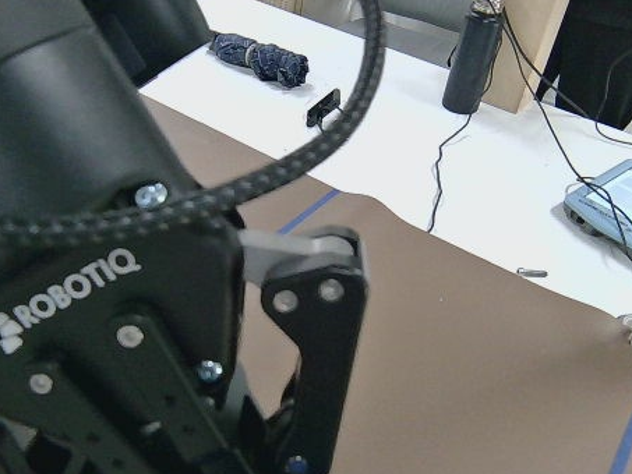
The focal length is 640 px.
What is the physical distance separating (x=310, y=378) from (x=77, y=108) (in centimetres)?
7.9

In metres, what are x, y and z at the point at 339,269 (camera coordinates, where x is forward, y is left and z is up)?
(0.141, -0.005, -0.007)

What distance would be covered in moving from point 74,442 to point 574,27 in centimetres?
146.5

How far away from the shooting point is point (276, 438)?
0.537ft

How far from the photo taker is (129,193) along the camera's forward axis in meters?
0.128

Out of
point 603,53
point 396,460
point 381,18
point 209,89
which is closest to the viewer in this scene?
point 381,18

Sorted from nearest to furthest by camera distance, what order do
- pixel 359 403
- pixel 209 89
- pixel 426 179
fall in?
pixel 359 403, pixel 426 179, pixel 209 89

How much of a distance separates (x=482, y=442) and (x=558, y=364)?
5.28 inches

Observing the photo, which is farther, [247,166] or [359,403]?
[247,166]

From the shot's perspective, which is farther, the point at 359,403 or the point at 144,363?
the point at 359,403

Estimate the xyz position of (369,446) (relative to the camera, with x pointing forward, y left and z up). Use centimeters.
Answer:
(53.0, -4.4, -17.3)

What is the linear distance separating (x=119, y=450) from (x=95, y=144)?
0.238ft

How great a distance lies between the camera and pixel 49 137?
0.121 meters

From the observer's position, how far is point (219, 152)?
0.859 metres

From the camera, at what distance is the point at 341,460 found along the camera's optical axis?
518mm

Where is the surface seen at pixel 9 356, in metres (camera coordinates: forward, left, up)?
(0.136, 0.067, -0.026)

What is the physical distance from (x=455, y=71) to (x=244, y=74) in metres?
0.410

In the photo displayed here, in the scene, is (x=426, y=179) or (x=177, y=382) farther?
(x=426, y=179)

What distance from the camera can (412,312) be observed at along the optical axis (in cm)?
66.2

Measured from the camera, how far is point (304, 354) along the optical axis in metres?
0.149

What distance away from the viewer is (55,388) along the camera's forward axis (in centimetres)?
13.9

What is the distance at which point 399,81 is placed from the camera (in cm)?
135.1

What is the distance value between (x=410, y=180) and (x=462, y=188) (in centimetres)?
8.3
